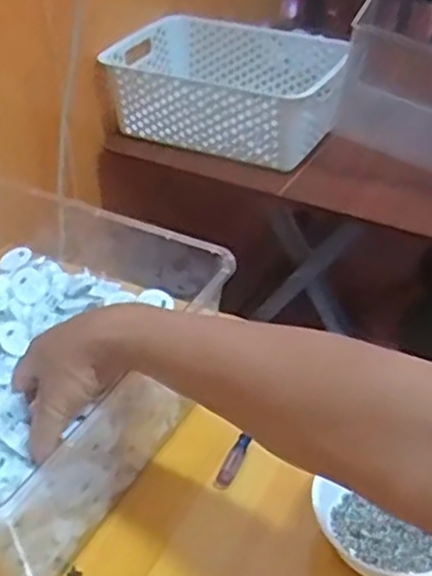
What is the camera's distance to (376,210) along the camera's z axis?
883 millimetres

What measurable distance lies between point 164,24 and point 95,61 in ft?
0.477

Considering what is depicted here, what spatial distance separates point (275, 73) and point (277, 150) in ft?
0.670

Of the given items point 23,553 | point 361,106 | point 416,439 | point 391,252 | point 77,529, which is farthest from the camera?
point 391,252

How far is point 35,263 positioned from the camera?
686 millimetres

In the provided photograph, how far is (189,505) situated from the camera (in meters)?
0.582

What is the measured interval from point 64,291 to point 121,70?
0.385 m

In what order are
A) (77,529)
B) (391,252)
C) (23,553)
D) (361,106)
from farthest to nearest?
(391,252)
(361,106)
(77,529)
(23,553)

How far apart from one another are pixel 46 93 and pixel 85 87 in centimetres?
8.7

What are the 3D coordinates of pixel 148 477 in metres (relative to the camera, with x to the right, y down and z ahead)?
(-0.056, 0.158, 0.602)

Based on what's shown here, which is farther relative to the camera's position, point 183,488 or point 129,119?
point 129,119

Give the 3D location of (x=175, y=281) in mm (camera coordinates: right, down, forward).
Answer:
(-38, -6, 676)

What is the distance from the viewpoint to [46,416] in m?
0.486

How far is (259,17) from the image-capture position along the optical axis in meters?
1.588

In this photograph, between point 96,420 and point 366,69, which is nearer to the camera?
point 96,420

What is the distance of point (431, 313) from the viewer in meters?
1.133

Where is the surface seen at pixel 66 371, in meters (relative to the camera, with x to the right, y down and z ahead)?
(-0.098, 0.055, 0.473)

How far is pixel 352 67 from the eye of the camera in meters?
0.917

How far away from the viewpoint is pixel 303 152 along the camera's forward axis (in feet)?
2.905

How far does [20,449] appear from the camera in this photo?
509 mm

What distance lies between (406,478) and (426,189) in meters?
0.560

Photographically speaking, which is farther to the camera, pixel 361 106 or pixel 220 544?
pixel 361 106

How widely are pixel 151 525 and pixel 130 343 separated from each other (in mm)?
213
